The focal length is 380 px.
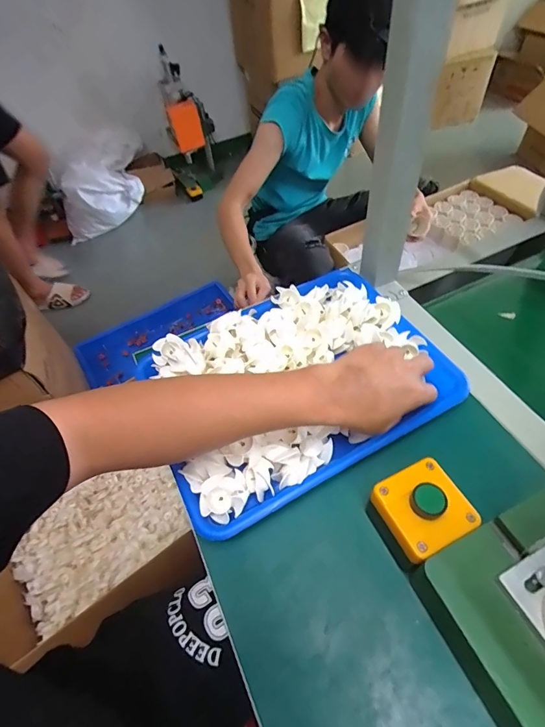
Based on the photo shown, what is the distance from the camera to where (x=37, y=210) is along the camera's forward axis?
1.810 m

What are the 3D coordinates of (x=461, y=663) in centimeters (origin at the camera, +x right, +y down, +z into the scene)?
(15.0, 23.8, 30.6)

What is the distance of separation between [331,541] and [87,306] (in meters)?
1.695

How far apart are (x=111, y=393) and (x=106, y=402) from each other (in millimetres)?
13

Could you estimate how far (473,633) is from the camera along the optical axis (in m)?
0.278

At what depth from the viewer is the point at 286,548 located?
0.378m

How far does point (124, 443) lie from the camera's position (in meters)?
0.314

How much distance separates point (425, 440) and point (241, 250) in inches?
25.76

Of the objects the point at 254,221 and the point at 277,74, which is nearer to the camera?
the point at 254,221

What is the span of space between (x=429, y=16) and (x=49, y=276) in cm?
176.2

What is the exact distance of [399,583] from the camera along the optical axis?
1.119 ft

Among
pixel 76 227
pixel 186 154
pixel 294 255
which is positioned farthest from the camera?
pixel 186 154

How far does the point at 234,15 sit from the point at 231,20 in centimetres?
10.6

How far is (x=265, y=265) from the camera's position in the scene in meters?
1.343

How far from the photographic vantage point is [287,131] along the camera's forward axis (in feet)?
3.410

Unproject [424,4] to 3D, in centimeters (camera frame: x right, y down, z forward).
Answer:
(13.1, -31.0, 33.2)

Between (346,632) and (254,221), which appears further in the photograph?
(254,221)

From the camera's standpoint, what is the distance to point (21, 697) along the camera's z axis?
0.432m

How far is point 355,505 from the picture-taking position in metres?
0.390

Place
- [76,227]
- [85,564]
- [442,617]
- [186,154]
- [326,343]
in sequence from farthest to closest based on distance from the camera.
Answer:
1. [186,154]
2. [76,227]
3. [85,564]
4. [326,343]
5. [442,617]

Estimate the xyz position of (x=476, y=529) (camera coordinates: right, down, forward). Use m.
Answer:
(0.170, 0.138, 0.320)

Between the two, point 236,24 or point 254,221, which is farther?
point 236,24

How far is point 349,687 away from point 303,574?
88 millimetres
